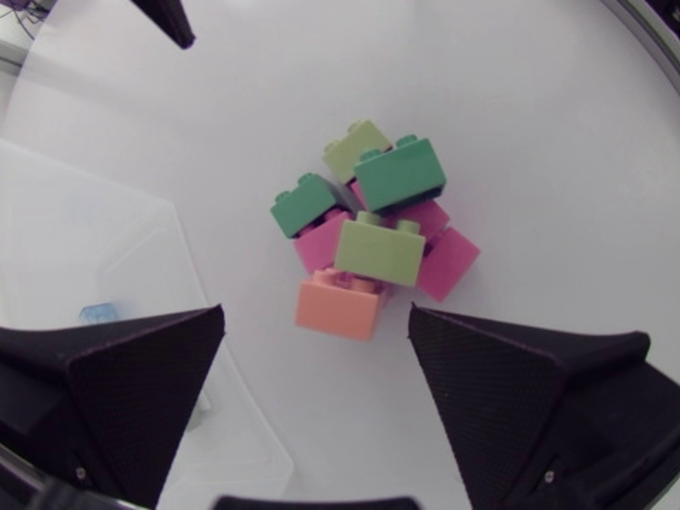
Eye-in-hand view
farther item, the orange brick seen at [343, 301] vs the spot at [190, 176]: The spot at [190, 176]
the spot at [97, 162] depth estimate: 10 in
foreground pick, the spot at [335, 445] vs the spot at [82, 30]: The spot at [335, 445]
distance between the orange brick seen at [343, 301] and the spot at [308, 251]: 2 in
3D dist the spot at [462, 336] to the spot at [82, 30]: 23 in
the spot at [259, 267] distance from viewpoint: 8 in
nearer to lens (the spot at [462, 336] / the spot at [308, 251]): The spot at [462, 336]
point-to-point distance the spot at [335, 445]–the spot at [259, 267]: 5 in
